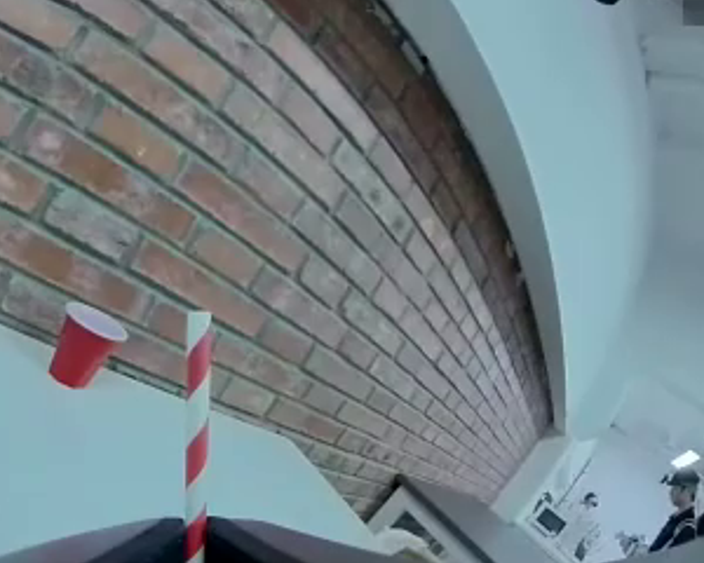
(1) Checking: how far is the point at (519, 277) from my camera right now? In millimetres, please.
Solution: 1270 millimetres from the camera.
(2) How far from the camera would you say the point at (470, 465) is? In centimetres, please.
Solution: The camera is 169.1 centimetres from the point at (470, 465).
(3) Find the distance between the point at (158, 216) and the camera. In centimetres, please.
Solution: Its depth is about 42.1 centimetres.
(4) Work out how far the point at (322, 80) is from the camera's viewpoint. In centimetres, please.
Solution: 55.5 centimetres from the camera.
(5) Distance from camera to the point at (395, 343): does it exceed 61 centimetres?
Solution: yes
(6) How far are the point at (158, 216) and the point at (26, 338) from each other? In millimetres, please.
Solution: It's about 240 millimetres.
